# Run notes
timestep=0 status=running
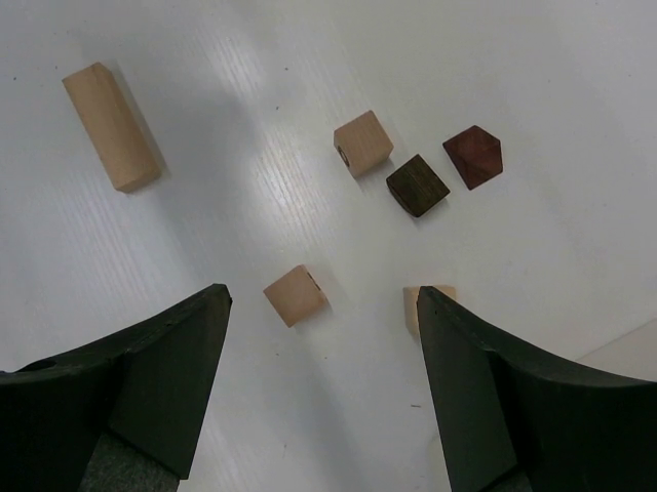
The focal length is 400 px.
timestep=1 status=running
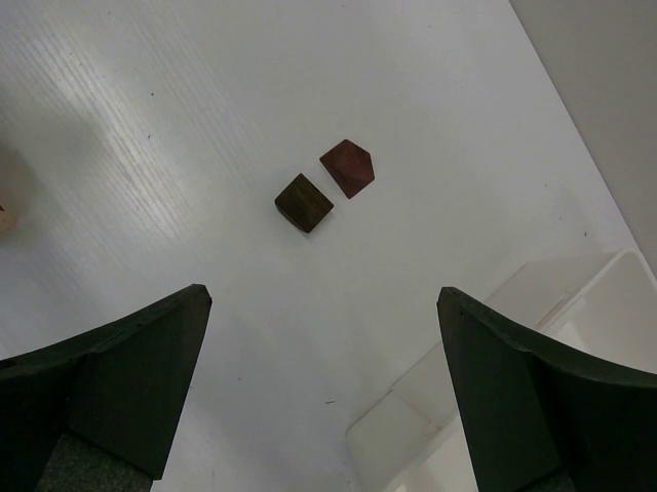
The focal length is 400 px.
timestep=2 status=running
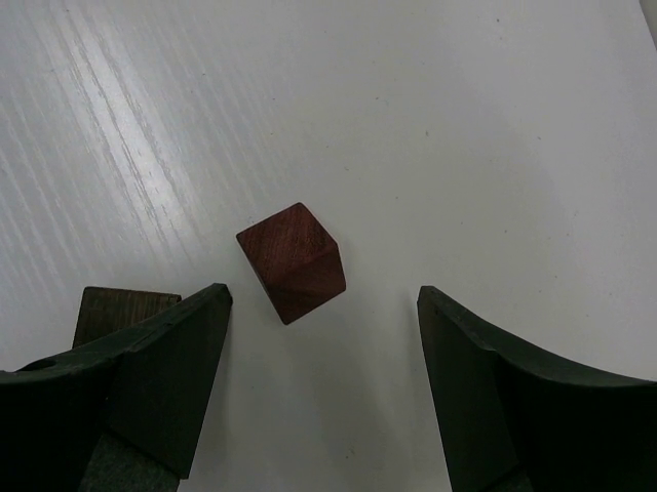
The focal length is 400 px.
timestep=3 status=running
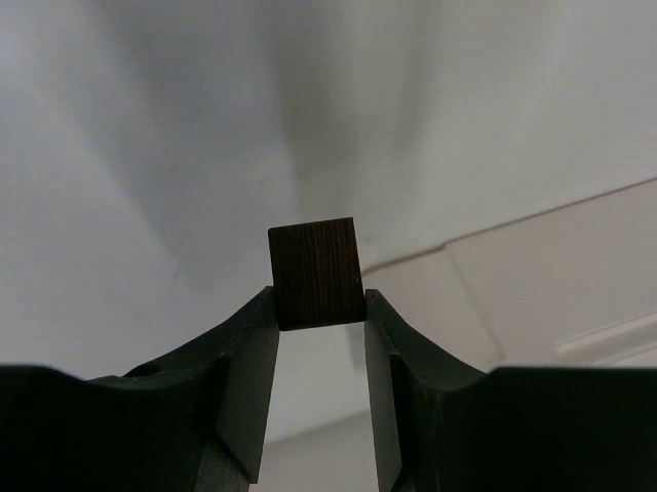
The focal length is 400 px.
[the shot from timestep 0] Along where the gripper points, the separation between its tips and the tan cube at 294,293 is 63 millimeters.
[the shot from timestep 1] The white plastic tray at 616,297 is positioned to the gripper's right.
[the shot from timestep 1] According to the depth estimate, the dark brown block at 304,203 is 298 millimeters from the camera.
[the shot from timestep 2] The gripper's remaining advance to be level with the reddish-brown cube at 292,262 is 8 millimeters.
